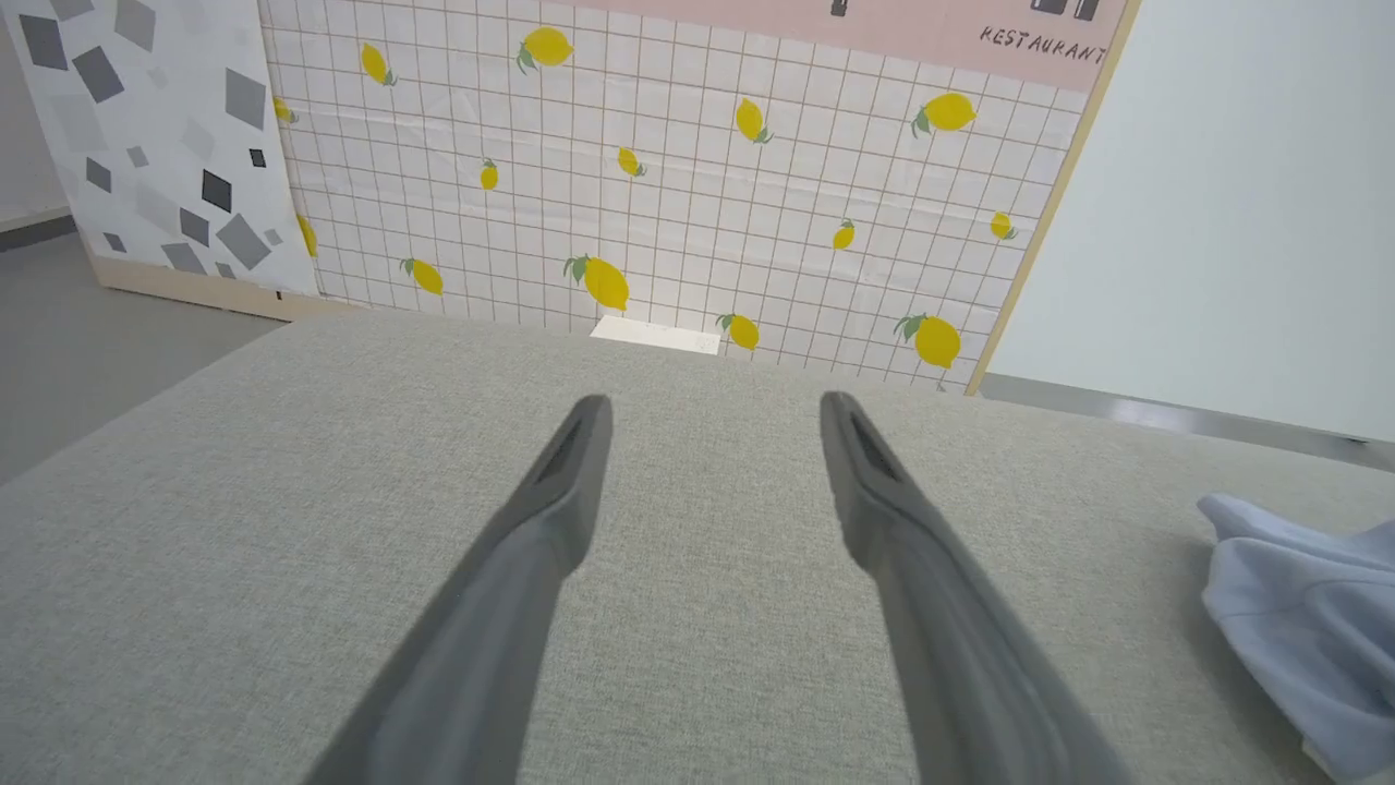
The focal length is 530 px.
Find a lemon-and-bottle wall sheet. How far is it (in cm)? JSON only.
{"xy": [700, 176], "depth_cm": 84.7}
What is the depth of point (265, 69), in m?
0.832
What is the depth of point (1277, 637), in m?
0.215
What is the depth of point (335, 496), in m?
0.257
